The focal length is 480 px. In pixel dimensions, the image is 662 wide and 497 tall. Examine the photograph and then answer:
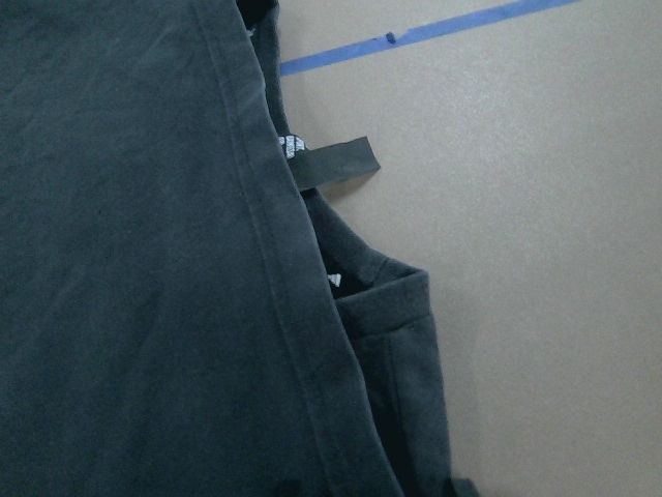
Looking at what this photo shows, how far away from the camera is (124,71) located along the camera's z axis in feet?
0.841

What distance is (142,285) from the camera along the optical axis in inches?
7.86

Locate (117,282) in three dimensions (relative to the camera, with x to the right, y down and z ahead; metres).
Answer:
(-0.091, 0.015, 0.203)

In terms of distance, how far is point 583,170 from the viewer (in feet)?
0.634

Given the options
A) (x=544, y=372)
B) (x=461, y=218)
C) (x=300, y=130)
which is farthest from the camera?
(x=300, y=130)

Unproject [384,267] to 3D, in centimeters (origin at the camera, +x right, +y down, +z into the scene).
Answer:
(2.0, 0.8, 18.6)

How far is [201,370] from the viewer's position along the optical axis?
0.590ft

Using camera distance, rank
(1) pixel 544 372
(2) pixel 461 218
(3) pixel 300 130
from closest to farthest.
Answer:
(1) pixel 544 372
(2) pixel 461 218
(3) pixel 300 130

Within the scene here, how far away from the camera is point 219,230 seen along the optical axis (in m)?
0.204

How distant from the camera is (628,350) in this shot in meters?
0.161

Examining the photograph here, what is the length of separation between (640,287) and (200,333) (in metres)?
0.163

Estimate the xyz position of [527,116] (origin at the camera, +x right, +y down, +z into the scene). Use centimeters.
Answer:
(8.5, -5.7, 20.9)

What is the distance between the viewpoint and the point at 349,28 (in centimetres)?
25.1

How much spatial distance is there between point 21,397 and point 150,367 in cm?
5.4

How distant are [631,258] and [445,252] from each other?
2.61 inches

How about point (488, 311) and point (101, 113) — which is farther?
point (101, 113)

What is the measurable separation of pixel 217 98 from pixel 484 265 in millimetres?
150

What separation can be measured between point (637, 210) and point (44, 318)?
0.242 m

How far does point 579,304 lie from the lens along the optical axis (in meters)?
0.171

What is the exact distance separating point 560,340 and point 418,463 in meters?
0.065

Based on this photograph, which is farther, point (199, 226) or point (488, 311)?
point (199, 226)

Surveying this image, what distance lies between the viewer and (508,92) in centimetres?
21.6

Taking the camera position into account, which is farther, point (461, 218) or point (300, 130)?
point (300, 130)
